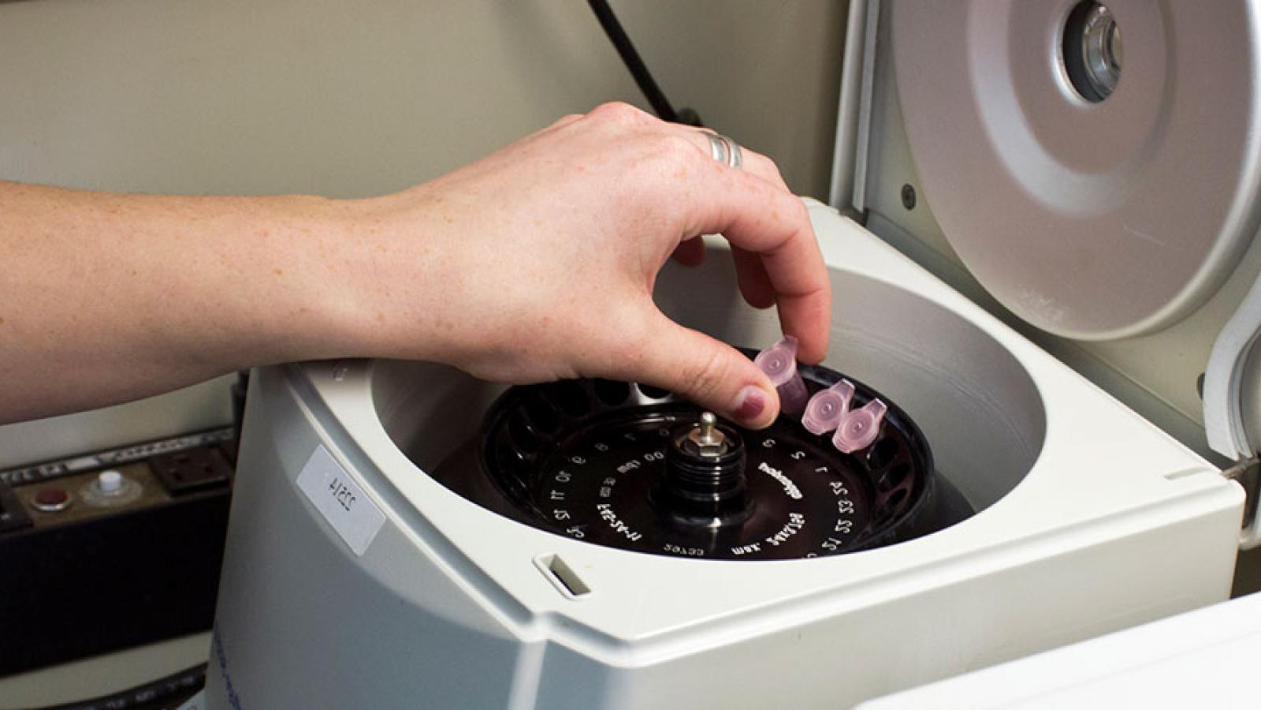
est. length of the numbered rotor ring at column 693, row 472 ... 165 millimeters.
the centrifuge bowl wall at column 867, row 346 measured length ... 241 millimeters.
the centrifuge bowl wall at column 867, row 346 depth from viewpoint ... 802 millimeters.
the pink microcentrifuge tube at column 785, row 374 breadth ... 9 millimeters.
